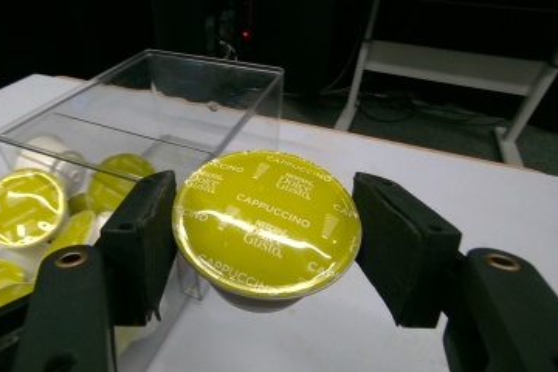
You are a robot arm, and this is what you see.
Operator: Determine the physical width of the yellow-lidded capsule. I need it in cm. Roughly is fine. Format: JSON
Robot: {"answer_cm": 5}
